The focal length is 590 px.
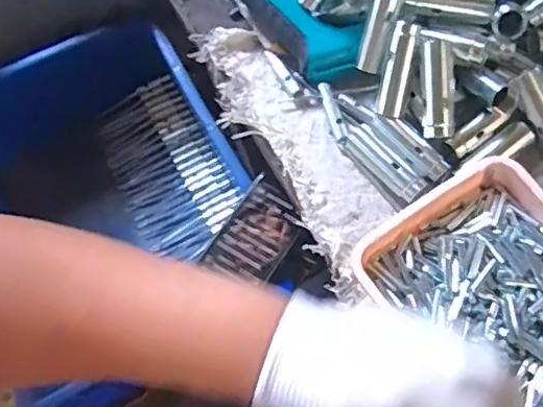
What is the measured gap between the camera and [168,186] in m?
0.821

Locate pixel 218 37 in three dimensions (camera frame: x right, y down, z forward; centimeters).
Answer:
(-4.0, -13.8, 50.8)

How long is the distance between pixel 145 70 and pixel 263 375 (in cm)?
63.1

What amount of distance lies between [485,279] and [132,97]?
0.607m

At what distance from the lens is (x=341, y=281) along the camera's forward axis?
1.372 feet

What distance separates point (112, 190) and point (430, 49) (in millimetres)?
556

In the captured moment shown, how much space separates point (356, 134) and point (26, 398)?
398mm

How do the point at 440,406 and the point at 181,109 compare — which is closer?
the point at 440,406

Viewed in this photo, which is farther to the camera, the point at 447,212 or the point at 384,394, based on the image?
the point at 447,212

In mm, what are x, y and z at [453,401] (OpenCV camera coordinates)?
(84, 90, 258)

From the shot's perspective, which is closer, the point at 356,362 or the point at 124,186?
the point at 356,362

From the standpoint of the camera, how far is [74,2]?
0.757 m

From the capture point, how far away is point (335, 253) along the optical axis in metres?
0.423

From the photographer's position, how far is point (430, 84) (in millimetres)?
424

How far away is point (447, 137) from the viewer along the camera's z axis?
0.431 meters

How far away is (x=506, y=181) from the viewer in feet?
1.313

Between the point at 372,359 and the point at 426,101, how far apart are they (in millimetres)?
219

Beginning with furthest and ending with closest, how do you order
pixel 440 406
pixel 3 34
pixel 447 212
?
pixel 3 34 → pixel 447 212 → pixel 440 406

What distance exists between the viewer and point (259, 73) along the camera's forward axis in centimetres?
50.2

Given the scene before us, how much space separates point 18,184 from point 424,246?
0.613 meters

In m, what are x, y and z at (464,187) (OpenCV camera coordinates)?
(0.137, -0.011, 0.401)

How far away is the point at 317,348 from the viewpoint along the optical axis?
11.39 inches

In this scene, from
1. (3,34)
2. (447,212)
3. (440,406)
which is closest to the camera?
(440,406)
